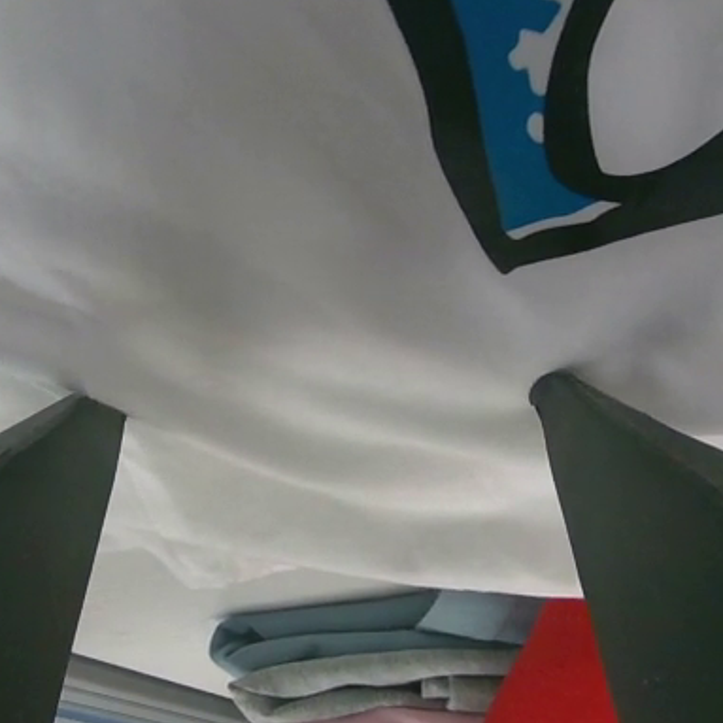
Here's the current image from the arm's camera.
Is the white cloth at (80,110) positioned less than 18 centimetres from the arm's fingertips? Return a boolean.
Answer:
True
